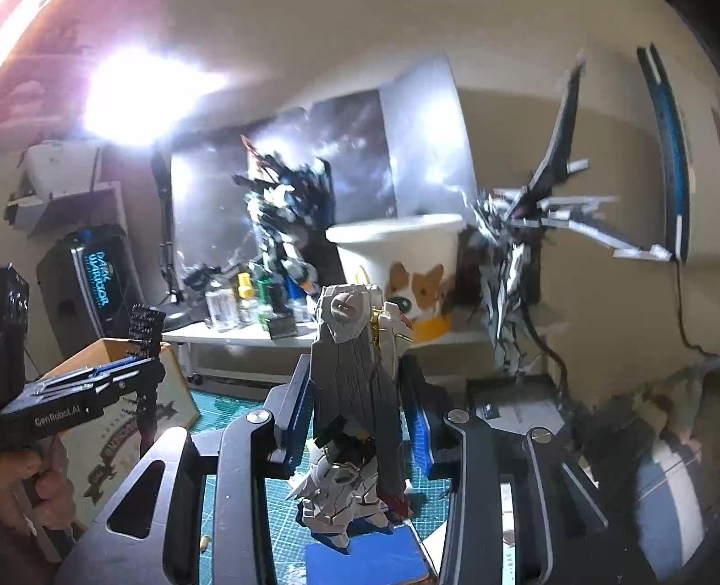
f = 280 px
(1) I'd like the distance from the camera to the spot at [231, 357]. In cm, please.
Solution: Maybe 54.8 cm.
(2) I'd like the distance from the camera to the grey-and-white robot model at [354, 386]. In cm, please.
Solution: Maybe 10.0 cm.
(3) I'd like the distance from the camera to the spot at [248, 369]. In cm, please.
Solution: Maybe 53.9 cm.
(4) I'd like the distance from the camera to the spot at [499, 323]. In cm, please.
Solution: Maybe 26.9 cm.
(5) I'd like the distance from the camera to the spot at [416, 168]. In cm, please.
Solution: Maybe 41.3 cm.
